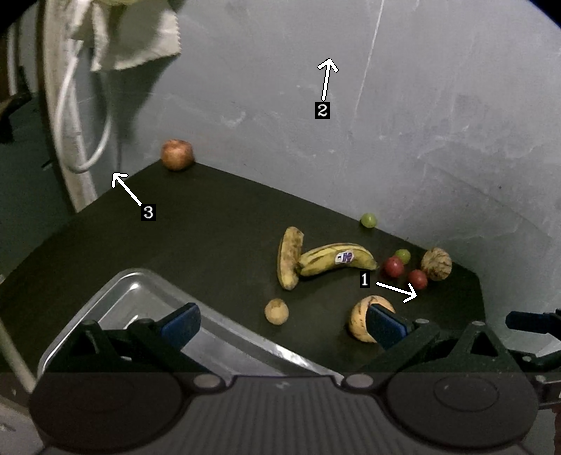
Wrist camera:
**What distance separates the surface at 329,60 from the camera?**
0.306 meters.

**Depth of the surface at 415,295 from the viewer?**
0.346 meters.

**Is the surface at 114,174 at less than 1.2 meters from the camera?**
Yep.

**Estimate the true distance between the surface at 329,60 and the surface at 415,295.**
0.369 meters.

